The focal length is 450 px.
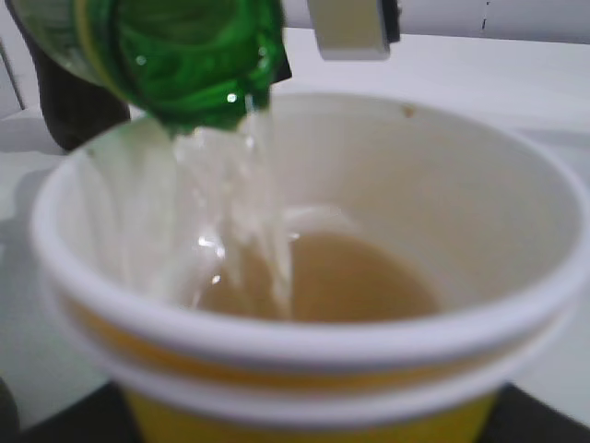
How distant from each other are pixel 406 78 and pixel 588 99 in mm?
155

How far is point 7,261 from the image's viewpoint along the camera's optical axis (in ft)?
0.769

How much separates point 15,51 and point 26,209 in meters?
0.219

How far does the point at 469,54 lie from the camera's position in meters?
0.502

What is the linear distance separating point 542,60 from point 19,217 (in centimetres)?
49.3

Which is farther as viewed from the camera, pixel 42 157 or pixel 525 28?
pixel 525 28

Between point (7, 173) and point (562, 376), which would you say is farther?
point (7, 173)

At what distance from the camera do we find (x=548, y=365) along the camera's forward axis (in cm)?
17.4

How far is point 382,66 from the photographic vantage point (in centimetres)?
47.8

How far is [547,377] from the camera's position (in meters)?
0.169

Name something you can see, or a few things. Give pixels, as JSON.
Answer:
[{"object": "cup", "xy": [304, 360]}]

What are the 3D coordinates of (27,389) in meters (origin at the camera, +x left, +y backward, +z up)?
(0.101, -0.173, -0.069)

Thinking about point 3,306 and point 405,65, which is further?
point 405,65

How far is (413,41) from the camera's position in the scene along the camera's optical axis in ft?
1.808

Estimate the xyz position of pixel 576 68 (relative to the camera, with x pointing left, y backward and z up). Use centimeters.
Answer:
(-27.8, -45.1, 13.6)

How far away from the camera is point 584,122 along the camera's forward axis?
1.148 feet

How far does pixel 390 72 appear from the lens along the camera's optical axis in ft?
1.513

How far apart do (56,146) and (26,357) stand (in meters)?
0.202
